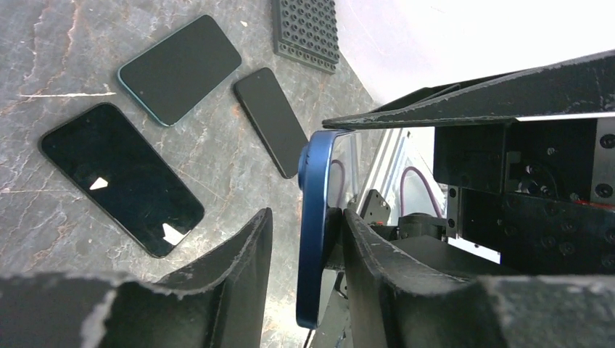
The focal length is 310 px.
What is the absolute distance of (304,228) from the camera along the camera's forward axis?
10.1cm

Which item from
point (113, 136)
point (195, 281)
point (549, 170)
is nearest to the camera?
point (195, 281)

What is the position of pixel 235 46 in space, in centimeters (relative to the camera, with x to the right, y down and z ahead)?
(-10.0, -16.7, 40.6)

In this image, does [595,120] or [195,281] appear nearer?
[195,281]

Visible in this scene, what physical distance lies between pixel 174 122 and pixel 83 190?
104 millimetres

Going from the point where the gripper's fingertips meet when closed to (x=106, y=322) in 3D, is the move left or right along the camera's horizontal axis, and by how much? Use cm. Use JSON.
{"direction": "left", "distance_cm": 2.0}

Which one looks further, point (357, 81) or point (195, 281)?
point (357, 81)

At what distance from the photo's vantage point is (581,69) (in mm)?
115

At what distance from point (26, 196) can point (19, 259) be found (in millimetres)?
48

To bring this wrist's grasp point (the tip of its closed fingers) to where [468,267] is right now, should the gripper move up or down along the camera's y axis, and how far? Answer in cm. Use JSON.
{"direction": "down", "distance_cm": 2.8}

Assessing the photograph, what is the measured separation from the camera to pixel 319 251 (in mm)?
101

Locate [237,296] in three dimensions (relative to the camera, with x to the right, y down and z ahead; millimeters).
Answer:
(-18, 29, 74)

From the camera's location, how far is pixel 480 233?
0.189 m

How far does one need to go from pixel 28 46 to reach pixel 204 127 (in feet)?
0.525

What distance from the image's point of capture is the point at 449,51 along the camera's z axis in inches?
21.41

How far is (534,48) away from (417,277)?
57.7cm

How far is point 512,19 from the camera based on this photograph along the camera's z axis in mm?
470

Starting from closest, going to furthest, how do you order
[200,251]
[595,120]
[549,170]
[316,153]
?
[316,153] → [595,120] → [549,170] → [200,251]

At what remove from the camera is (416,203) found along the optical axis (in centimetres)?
70.9

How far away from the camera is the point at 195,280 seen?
0.068 meters

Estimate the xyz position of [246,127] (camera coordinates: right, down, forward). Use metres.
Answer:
(-0.085, -0.061, 0.403)

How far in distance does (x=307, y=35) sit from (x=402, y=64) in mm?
214

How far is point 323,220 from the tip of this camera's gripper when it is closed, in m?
0.050

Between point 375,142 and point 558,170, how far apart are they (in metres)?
0.473

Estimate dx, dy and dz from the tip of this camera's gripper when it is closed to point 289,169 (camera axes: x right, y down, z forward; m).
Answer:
(-0.031, -0.027, 0.292)

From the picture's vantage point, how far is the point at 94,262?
10.67 inches
